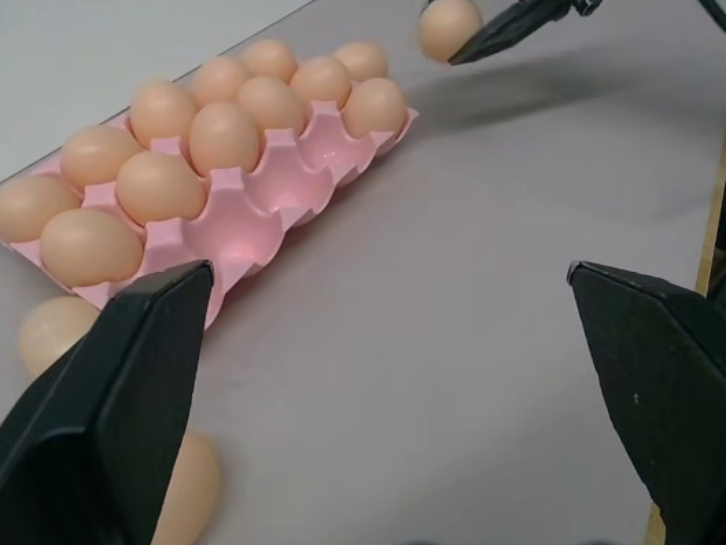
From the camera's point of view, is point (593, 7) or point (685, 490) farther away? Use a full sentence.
Of point (685, 490) and point (593, 7), the one farther from the camera is point (593, 7).
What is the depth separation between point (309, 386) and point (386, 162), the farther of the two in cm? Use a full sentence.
Along the optical axis, point (386, 162) is offset behind point (309, 386) by 10.8 cm.
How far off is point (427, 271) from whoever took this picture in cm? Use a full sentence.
From where the picture was taken, point (427, 271) is about 29.5 cm away.
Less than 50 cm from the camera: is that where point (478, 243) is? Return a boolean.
True
